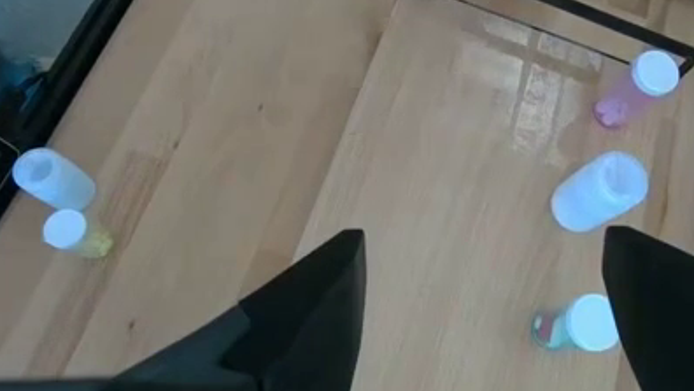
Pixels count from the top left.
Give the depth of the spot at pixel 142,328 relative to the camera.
45.6 cm.
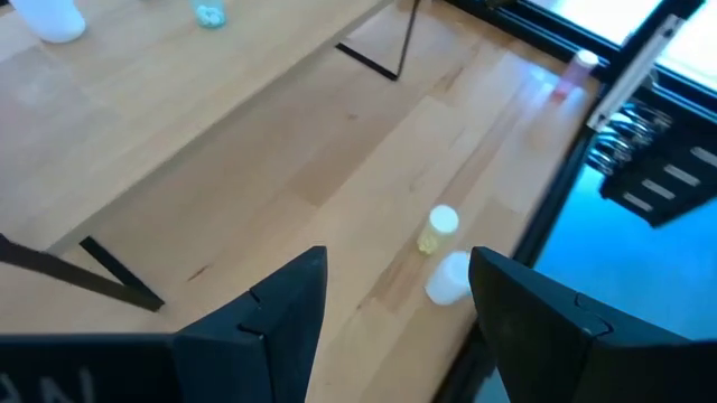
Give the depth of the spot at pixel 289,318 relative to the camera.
7.2 cm.
